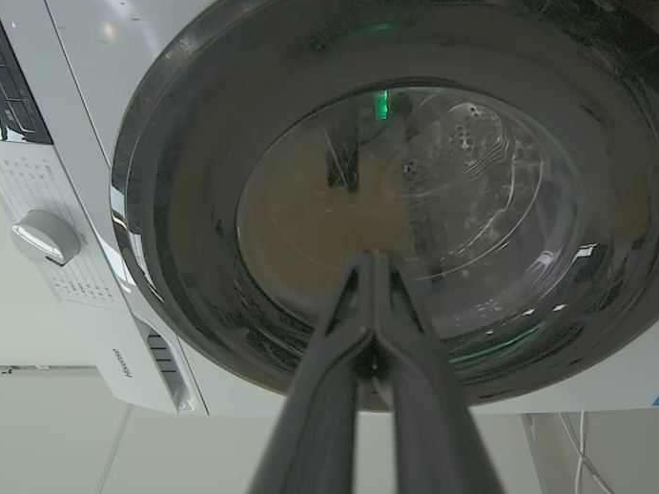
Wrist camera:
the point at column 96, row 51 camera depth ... 14 inches
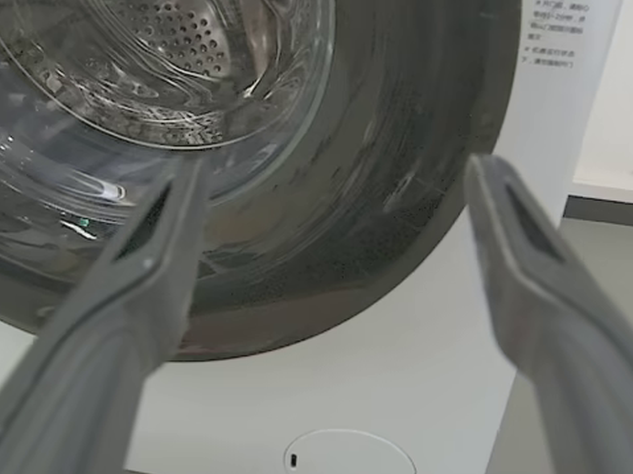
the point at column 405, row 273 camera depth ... 16 inches
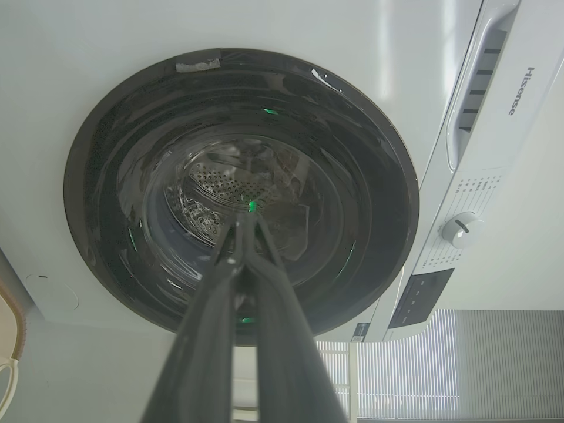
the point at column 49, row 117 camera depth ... 14 inches
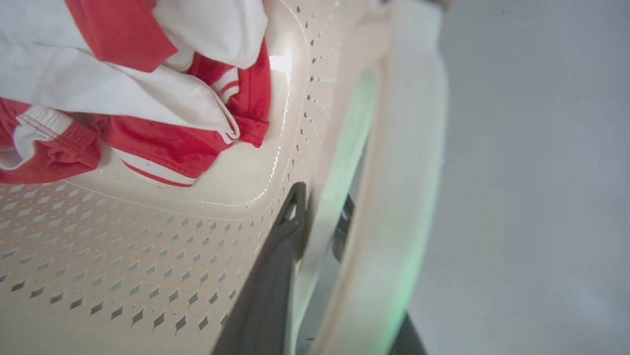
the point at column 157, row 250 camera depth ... 8 inches
